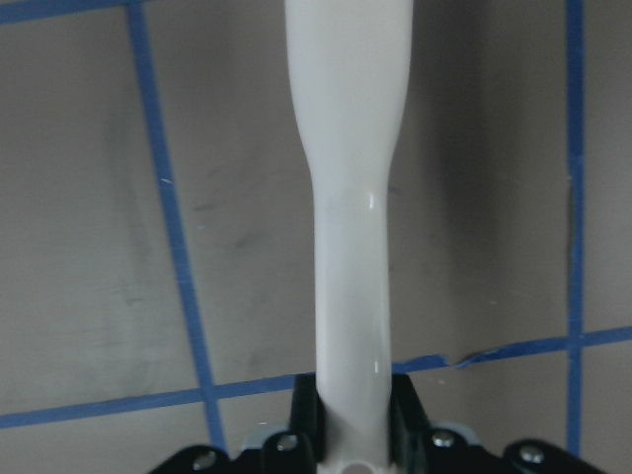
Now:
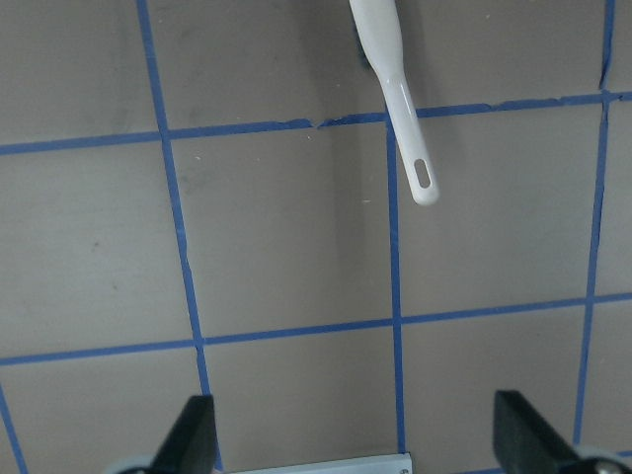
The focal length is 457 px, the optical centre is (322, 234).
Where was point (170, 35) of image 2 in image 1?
[215, 245]
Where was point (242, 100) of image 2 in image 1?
hidden
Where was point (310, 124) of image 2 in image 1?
[444, 363]
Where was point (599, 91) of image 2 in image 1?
out of view
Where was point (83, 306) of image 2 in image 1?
out of view
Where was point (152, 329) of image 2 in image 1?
out of view
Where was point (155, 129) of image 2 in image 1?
[194, 386]
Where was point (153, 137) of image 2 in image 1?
[190, 398]
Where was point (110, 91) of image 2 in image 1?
[119, 335]
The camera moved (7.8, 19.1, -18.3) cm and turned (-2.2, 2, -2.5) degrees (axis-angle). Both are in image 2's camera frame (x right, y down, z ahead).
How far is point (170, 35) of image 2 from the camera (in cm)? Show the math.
Same point in image 1: (215, 245)
Lens distortion: small
Corrected for the turn = (215, 245) rotated by (2.2, -2, 2.5) degrees = (198, 222)
Shift in y = 222 − 35 = 187 px
Pixels from centre = 222 − 234 = -12 px
Depth = (focal length × move down − pixels from centre × move ahead) ÷ shift = (457 × 19.1 − (-12) × (-18.3)) ÷ 187 = (8728.7 − 219.6) ÷ 187 = 8509.1 ÷ 187 = 45.5 cm
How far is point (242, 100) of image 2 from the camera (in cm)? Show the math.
Same point in image 1: hidden, so can't triangulate
Depth ≈ 47.2 cm
